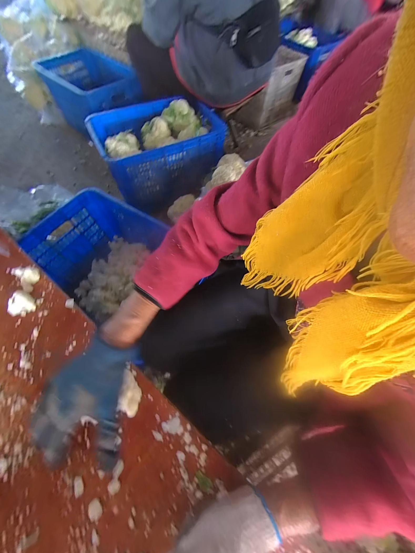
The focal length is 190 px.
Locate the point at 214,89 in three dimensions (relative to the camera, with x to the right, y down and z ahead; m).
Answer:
(0.029, -0.749, 0.751)

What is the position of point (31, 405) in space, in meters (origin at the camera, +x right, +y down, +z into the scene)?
(-0.270, 0.198, 0.288)

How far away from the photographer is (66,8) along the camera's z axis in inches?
44.37

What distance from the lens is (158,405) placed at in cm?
29.3

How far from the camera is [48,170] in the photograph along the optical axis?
3.243 ft

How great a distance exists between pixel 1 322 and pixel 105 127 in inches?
34.69

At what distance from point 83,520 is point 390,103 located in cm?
48.3

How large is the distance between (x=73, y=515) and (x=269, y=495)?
0.826 ft

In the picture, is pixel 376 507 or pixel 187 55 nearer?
pixel 376 507

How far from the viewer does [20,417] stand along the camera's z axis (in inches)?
11.07

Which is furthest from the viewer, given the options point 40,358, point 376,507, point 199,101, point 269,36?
point 199,101

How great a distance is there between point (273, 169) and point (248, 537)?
15.42 inches

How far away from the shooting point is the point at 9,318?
1.127 feet

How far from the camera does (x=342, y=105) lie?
0.138 m

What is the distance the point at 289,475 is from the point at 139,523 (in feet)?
1.063

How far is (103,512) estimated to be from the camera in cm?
24.2

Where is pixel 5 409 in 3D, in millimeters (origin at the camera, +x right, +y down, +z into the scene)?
(-307, 203, 285)

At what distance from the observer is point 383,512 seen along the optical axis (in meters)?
0.210

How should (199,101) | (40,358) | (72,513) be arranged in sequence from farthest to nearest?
(199,101), (40,358), (72,513)

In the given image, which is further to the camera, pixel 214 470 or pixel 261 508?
pixel 214 470

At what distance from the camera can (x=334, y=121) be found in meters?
0.144

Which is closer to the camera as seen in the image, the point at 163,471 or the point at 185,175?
the point at 163,471

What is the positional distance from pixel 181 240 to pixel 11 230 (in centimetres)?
93.4
